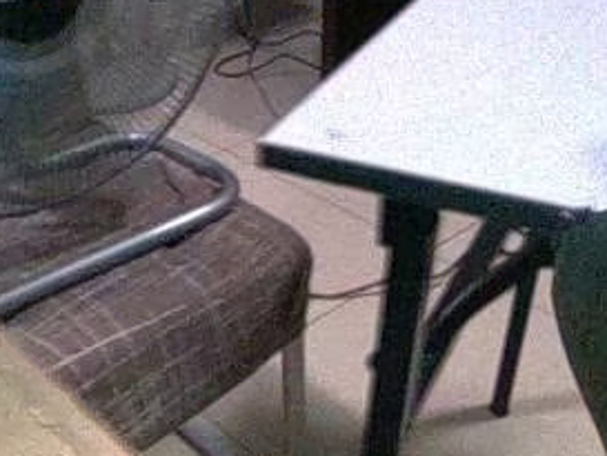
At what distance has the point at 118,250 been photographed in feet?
2.791

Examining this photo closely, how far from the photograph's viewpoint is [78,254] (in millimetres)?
841

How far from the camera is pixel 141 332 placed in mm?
794

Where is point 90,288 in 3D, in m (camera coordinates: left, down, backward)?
(0.199, 0.056, -0.828)

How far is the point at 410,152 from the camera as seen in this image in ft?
1.537

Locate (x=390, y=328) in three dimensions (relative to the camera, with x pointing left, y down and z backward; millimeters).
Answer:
(-51, 62, -579)

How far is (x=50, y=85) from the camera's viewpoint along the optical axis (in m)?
0.760

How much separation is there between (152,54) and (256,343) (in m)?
0.298

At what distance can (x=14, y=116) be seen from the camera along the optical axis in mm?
760

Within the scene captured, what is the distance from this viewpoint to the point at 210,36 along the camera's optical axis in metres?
0.850

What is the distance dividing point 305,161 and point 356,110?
2.42 inches

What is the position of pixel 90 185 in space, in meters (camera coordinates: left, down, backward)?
(0.210, -0.040, -0.869)

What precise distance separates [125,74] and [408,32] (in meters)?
0.318

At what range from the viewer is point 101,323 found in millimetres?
788

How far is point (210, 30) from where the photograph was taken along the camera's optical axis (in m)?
0.845

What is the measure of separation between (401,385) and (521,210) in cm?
22.1

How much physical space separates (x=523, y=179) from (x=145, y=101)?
490 millimetres
